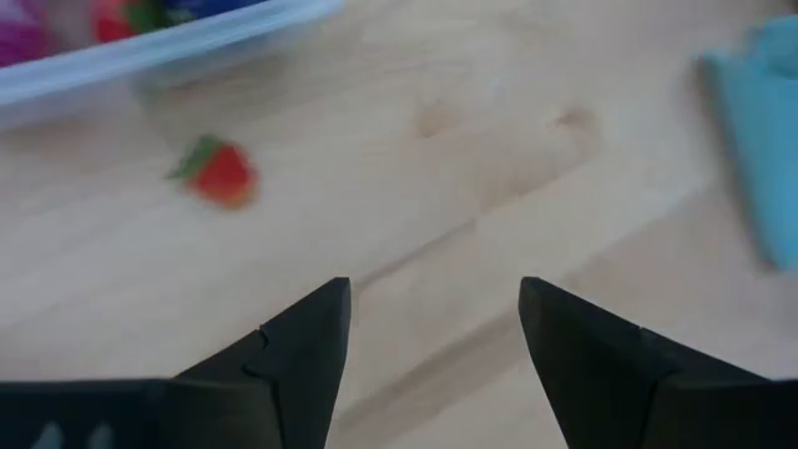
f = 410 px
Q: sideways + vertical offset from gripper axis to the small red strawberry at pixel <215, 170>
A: Lining up the fingers on the small red strawberry at pixel <215, 170> means moving them 0.092 metres to the left and 0.020 metres up.
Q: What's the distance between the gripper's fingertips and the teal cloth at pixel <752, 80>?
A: The teal cloth at pixel <752, 80> sits 0.271 metres from the gripper's fingertips.
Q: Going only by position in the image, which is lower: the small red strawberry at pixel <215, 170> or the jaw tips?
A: In the image, the jaw tips appear lower than the small red strawberry at pixel <215, 170>.
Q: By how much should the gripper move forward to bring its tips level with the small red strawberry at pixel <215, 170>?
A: Projected onto the approach axis, the distance from the fingertips to the small red strawberry at pixel <215, 170> comes to 0.075 metres.
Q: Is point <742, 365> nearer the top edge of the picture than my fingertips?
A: No.
